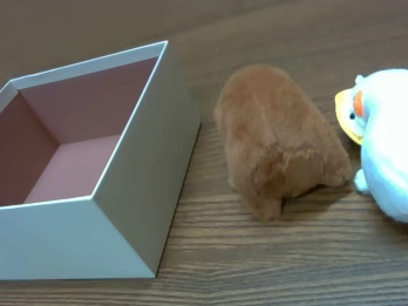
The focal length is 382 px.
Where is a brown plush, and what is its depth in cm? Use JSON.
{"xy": [278, 138], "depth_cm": 24.3}
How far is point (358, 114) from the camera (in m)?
0.283
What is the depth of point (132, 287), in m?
0.287
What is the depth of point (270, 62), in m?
0.444
